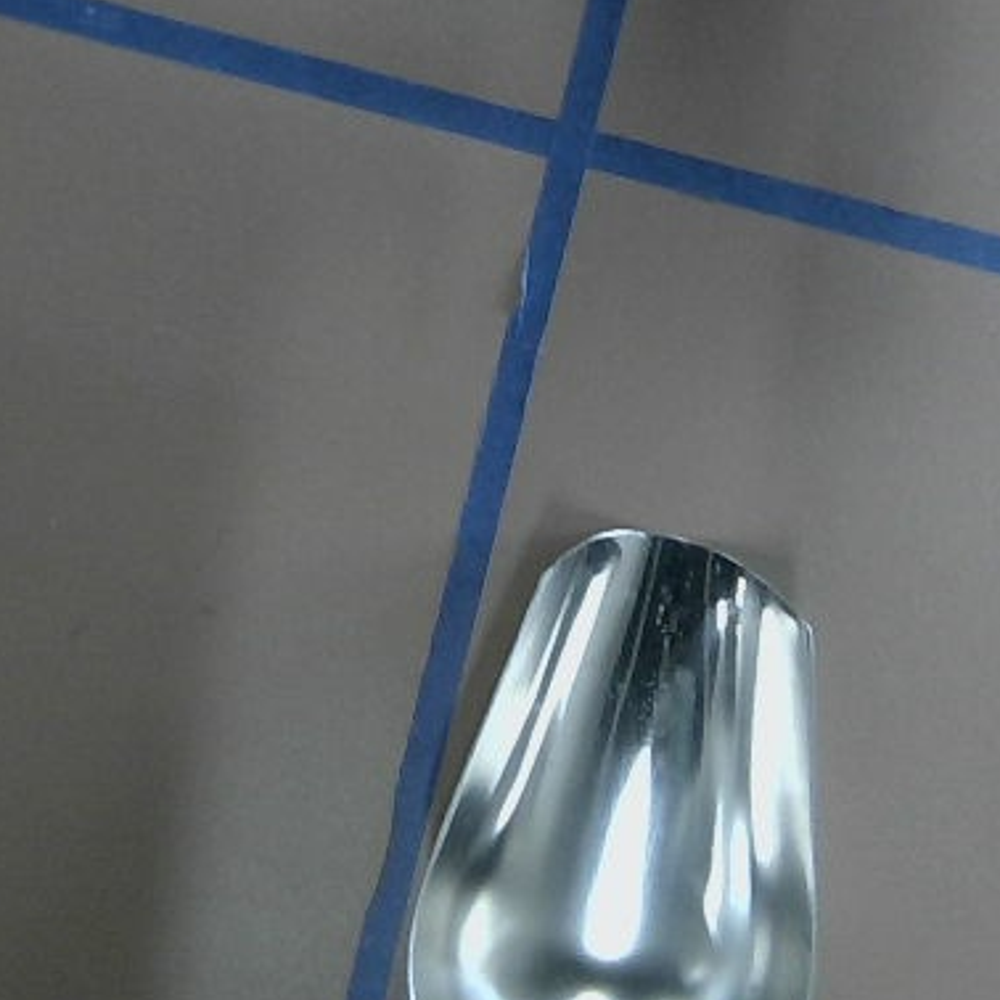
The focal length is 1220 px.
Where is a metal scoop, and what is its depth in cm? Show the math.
Pixel: (615, 927)
Edge pixels: (451, 805), (810, 805)
Span in the image = 810 - 451 = 359 px
Real span: about 9.6 cm
Distance from the camera = focal length * real span / span in the image = 1220 * 9.6 / 359 = 32.6 cm
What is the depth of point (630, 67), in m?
0.320
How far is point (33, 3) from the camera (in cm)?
30.1
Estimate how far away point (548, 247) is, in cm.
32.0
